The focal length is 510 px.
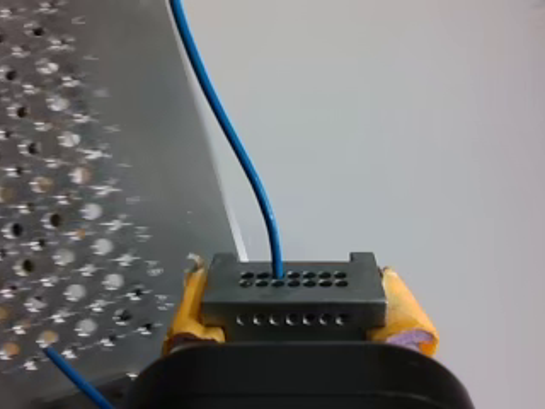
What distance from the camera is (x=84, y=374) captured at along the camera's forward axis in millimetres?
277

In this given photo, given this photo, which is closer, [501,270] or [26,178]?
[26,178]

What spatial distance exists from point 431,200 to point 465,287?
67 mm

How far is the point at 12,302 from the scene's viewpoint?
271mm

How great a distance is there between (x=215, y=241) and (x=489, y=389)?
0.228 metres

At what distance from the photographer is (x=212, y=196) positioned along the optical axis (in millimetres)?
296

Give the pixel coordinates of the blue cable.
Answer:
[235, 149]

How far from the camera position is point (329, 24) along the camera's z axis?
0.326m

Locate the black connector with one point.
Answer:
(293,282)

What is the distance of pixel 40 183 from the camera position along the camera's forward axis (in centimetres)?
27.7

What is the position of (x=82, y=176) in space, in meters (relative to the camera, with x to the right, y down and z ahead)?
(-0.103, -0.015, 0.281)

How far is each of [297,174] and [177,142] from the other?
0.257ft

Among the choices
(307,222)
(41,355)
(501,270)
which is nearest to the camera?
(41,355)

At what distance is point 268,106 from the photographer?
318 millimetres

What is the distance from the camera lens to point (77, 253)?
27.9 cm

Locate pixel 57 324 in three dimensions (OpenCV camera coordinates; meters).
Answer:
(-0.115, 0.064, 0.275)

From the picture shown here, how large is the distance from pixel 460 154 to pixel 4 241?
284 millimetres

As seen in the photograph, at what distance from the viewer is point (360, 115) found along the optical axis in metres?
0.332

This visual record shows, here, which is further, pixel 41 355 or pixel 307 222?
pixel 307 222
